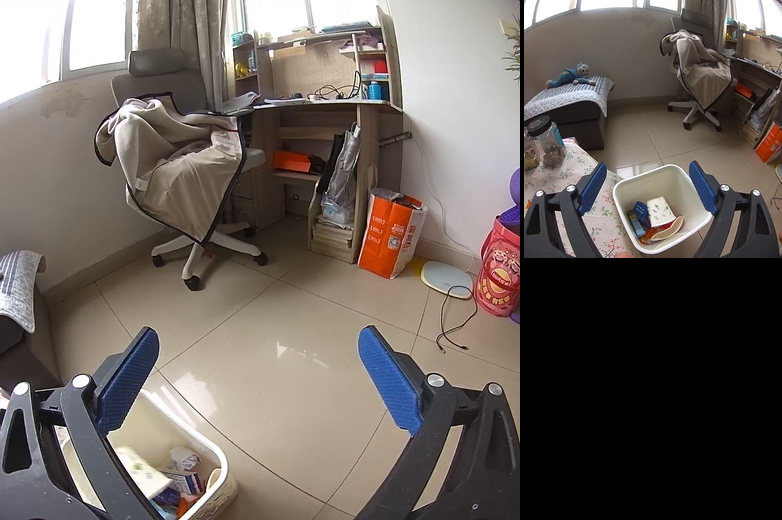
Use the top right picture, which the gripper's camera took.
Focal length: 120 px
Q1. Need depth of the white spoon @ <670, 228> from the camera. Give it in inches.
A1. ~12.8in

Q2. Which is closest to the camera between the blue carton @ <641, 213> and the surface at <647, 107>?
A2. the blue carton @ <641, 213>

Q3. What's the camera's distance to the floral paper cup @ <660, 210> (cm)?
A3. ~37.8cm

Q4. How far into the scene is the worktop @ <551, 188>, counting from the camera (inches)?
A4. ~9.4in

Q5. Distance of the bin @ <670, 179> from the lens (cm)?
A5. ~38.5cm

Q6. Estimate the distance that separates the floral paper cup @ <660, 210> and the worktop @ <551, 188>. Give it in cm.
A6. ~38.3cm

